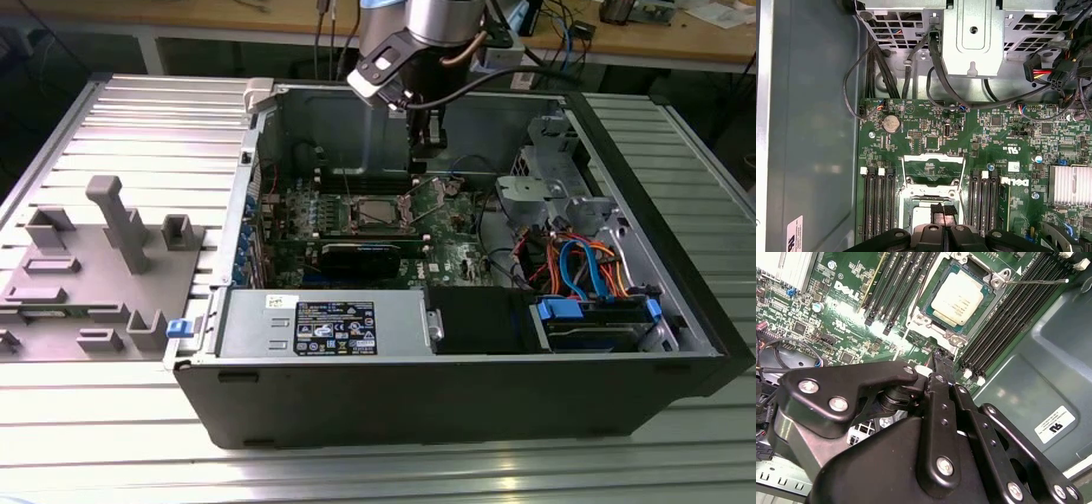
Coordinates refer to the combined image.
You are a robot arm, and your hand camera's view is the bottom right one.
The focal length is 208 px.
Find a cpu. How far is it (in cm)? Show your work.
Pixel: (958, 296)
Opposite edges: (940, 287), (975, 310)
Size in the image = √((975 - 940)² + (310 - 287)²) = 42 px
True size ≈ 4.3 cm
Depth = focal length × true size / size in the image = 208 × 4.3 / 42 = 21.3 cm
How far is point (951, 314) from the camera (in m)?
0.215
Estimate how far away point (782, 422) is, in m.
0.068
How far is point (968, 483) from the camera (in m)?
0.070
